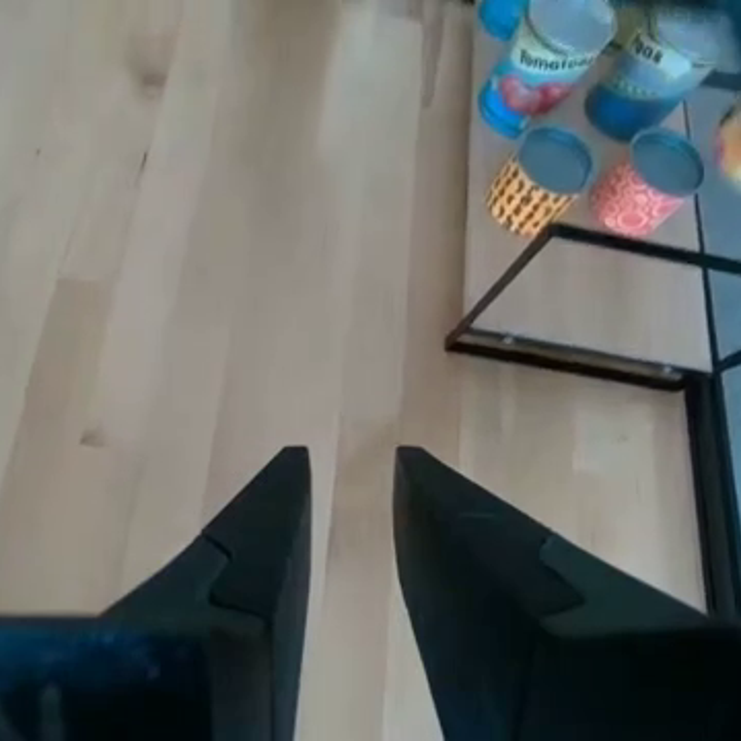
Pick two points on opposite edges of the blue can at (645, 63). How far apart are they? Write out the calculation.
Actual size ≈ 6.3 cm
Edges: (624, 45), (684, 96)
Size in pixels = √((684 − 624)² + (96 − 45)²) = 79 px
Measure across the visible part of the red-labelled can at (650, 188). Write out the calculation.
Actual size ≈ 5.5 cm
Edges: (624, 162), (673, 211)
Size in pixels = √((673 − 624)² + (211 − 162)²) = 69 px
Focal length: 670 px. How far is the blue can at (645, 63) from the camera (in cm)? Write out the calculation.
Distance from the camera = focal length × actual size / size in pixels = 670 × 6.3 / 79 = 53.4 cm
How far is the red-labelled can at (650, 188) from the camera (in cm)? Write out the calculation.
Distance from the camera = focal length × actual size / size in pixels = 670 × 5.5 / 69 = 53.4 cm
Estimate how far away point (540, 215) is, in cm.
50.8
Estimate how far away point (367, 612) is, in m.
0.467
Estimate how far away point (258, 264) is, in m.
0.554
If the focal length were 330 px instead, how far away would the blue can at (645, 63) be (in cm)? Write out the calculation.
Distance from the camera = focal length × actual size / size in pixels = 330 × 6.3 / 79 = 26.3 cm
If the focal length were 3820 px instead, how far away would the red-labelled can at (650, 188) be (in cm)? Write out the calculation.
Distance from the camera = focal length × actual size / size in pixels = 3820 × 5.5 / 69 = 304.5 cm
